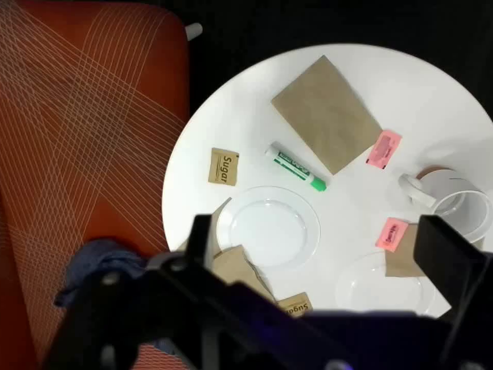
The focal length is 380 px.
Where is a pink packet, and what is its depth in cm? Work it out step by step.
Position in the image: (389, 140)
Edge pixels: (373, 165), (393, 132)
Size in pixels = √((393 - 373)² + (165 - 132)²) = 39 px
Physical size ≈ 6.1 cm
Distance = focal length × physical size / size in pixels = 380 × 6.1 / 39 = 59.4 cm
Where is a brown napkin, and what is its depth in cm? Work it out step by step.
Position in the image: (320, 107)
Edge pixels: (297, 78), (361, 153)
Size in pixels = √((361 - 297)² + (153 - 78)²) = 99 px
Physical size ≈ 16.2 cm
Distance = focal length × physical size / size in pixels = 380 × 16.2 / 99 = 62.2 cm
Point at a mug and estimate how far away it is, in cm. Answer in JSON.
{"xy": [446, 196], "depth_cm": 53.3}
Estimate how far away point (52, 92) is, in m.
0.897
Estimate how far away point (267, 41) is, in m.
1.227
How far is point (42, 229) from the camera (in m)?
1.040
